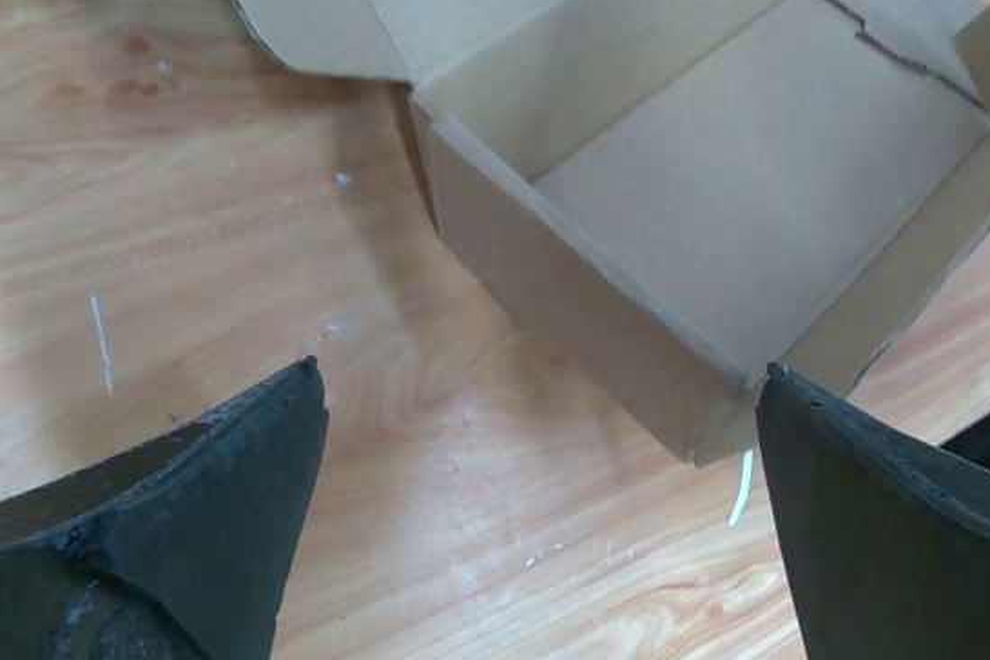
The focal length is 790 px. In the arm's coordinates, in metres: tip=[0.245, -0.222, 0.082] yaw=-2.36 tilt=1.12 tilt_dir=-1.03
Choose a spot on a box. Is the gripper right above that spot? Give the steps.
Box: pixel (740, 118)
Going straight down, the gripper lands at: (421, 392)
Gap right in the picture: about 0.101 m
Gap up in the picture: about 0.093 m
Picture right, in the arm's axes = (cos(yaw), sin(yaw)) = (cos(-2.36), sin(-2.36)) = (-0.710, -0.704)
Picture up, in the arm's axes = (-sin(yaw), cos(yaw)) = (0.704, -0.710)
Move = gap right * picture right + gap up * picture up = 0.101 * (-0.710, -0.704) + 0.093 * (0.704, -0.710) = (-0.006, -0.137) m
New position = tip + move = (0.245, -0.222) + (-0.006, -0.137) = (0.239, -0.359) m
Length of the move = sqrt((-0.006)^2 + (-0.137)^2) = 0.137 m
Lined up (within 0.02 m)? 0.137 >= 0.02, so no
